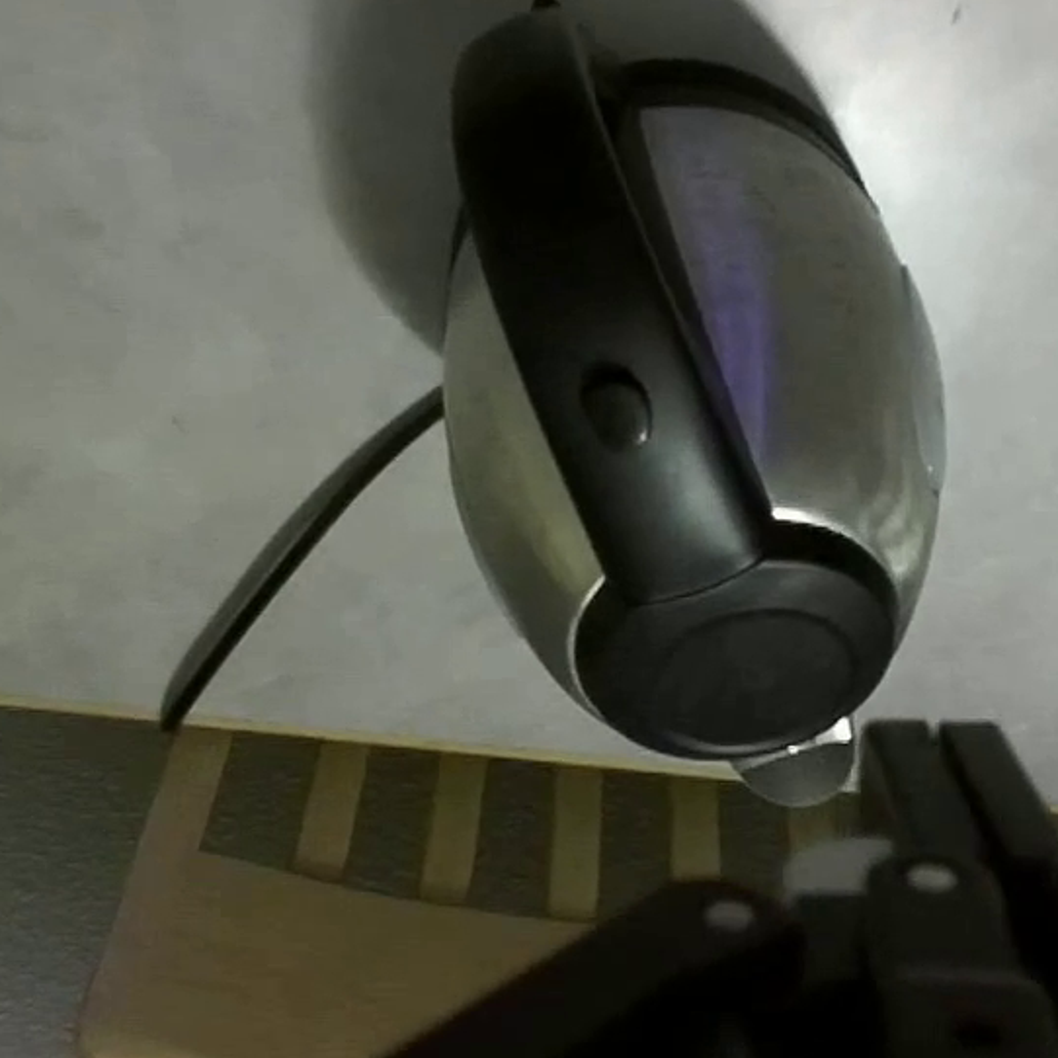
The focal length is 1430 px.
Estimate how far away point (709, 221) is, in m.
0.39
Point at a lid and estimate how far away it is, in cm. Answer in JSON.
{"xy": [740, 662], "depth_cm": 36.0}
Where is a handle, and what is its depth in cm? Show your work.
Pixel: (547, 202)
Endpoints: (482, 37), (704, 585)
Size in pixels = sqrt((704 - 482)**2 + (585 - 37)**2) = 591 px
Actual size ~ 13.8 cm
Distance = focal length * actual size / size in pixels = 1430 * 13.8 / 591 = 33.4 cm
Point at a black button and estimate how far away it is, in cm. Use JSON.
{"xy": [617, 406], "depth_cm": 31.5}
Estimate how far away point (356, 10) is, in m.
0.47
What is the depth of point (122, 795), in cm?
75.0
